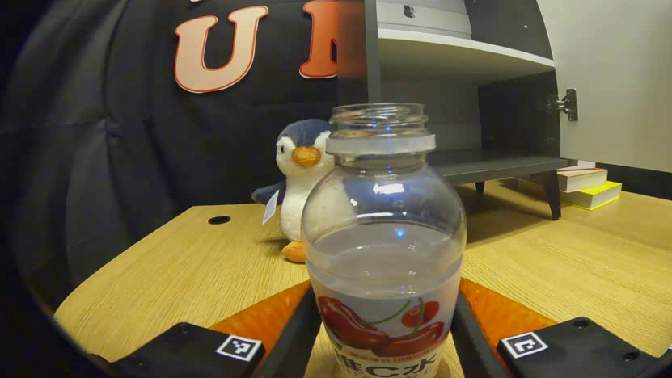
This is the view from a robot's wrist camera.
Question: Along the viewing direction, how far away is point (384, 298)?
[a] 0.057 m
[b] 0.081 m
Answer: b

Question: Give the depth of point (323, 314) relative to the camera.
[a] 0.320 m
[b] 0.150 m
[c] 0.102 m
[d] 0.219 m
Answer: c

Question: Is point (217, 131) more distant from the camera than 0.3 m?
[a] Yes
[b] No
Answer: a

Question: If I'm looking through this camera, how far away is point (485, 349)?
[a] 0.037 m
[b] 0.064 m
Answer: b

